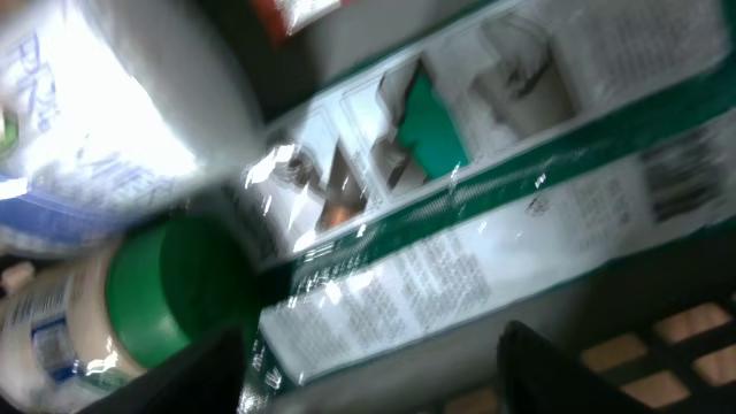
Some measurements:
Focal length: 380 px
1. To point my fingers straight at the barcode @ column 683, row 168, up or down in my image?
up
2. Exercise: find the lateral displacement from the fingertips to the green lid @ column 179, row 277.
left: 7.0 centimeters
3. Q: lateral offset of the barcode @ column 683, row 168 from the end effector's fingertips.
right: 13.6 centimeters
4. So how far away from us is the barcode @ column 683, row 168 in this picture?
15.9 centimeters
5. The green lid @ column 179, row 277 — depth?
13.9 centimeters
